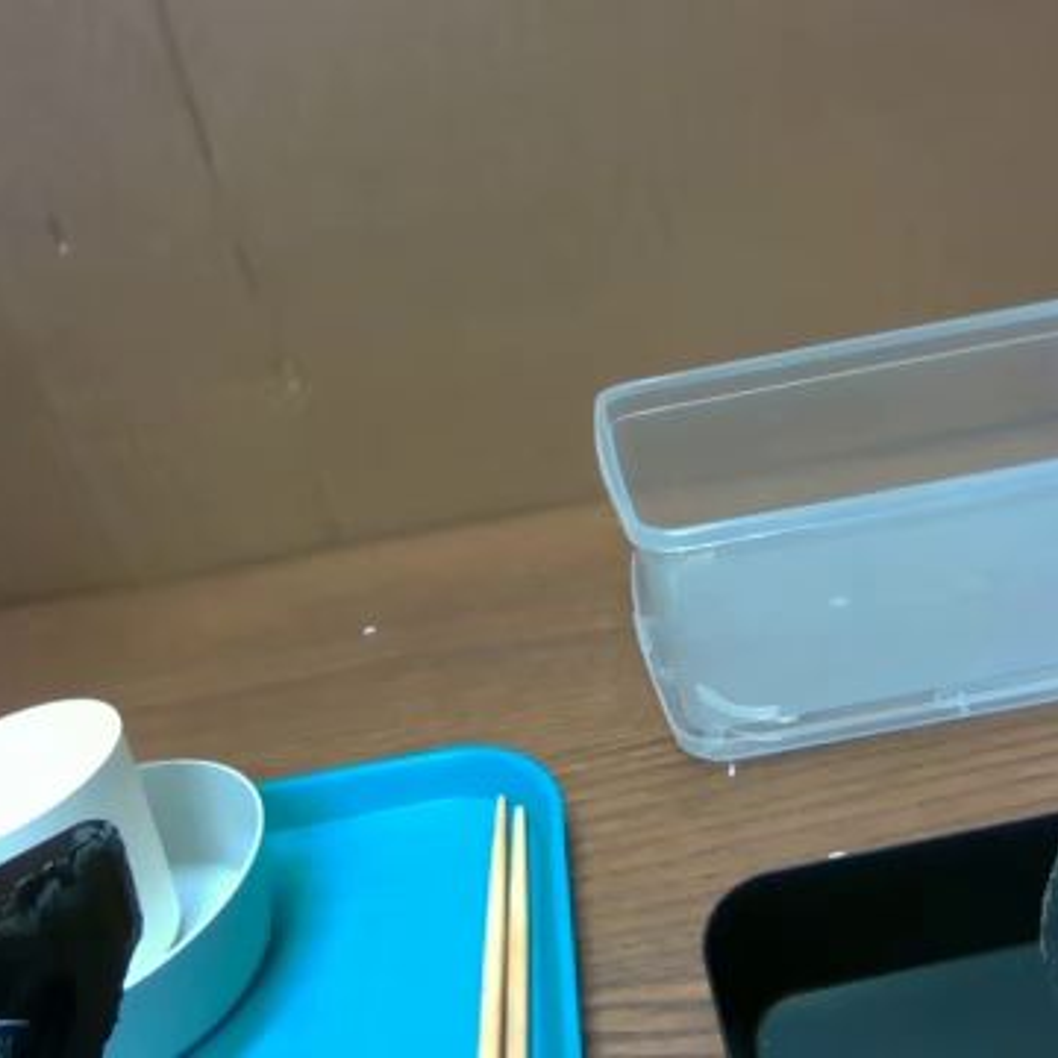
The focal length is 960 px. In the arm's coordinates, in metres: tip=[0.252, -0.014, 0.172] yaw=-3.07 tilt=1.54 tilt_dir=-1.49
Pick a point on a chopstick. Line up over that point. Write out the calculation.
Chopstick: at (506, 927)
Going straight down, the gripper lands: below the picture
Offset right in the picture ≈ -0.062 m
Offset up in the picture ≈ 0.157 m
Picture right, in the arm's axes = (cos(yaw), sin(yaw)) = (cos(-3.07), sin(-3.07)) = (-0.997, -0.072)
Picture up, in the arm's axes = (-sin(yaw), cos(yaw)) = (0.072, -0.997)
Move = offset right × picture right + offset up × picture up = -0.062 × (-0.997, -0.072) + 0.157 × (0.072, -0.997) = (0.073, -0.152) m
Goal = tip + move = (0.252, -0.014) + (0.073, -0.152) = (0.325, -0.166) m
Length of the move = √(0.073² + (-0.152)²) = 0.169 m
Lined up before the move (within 0.02 m)? 0.169 ≥ 0.02, so no
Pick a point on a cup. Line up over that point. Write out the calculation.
Cup: at (36, 774)
Going straight down, the gripper lands: below the picture
Offset right in the picture ≈ -0.197 m
Offset up in the picture ≈ 0.163 m
Picture right, in the arm's axes = (cos(yaw), sin(yaw)) = (cos(-3.07), sin(-3.07)) = (-0.997, -0.072)
Picture up, in the arm's axes = (-sin(yaw), cos(yaw)) = (0.072, -0.997)
Move = offset right × picture right + offset up × picture up = -0.197 × (-0.997, -0.072) + 0.163 × (0.072, -0.997) = (0.208, -0.148) m
Goal = tip + move = (0.252, -0.014) + (0.208, -0.148) = (0.460, -0.162) m
Length of the move = √(0.208² + (-0.148)²) = 0.255 m
Lined up before the move (within 0.02 m)? 0.255 ≥ 0.02, so no
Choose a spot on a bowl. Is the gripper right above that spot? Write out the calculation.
Bowl: at (204, 797)
Going straight down, the gripper lands: below the picture
Offset right in the picture ≈ -0.172 m
Offset up in the picture ≈ 0.201 m
Picture right, in the arm's axes = (cos(yaw), sin(yaw)) = (cos(-3.07), sin(-3.07)) = (-0.997, -0.072)
Picture up, in the arm's axes = (-sin(yaw), cos(yaw)) = (0.072, -0.997)
Move = offset right × picture right + offset up × picture up = -0.172 × (-0.997, -0.072) + 0.201 × (0.072, -0.997) = (0.186, -0.188) m
Goal = tip + move = (0.252, -0.014) + (0.186, -0.188) = (0.438, -0.202) m
Length of the move = √(0.186² + (-0.188)²) = 0.264 m
Lined up (within 0.02 m)? 0.264 ≥ 0.02, so no
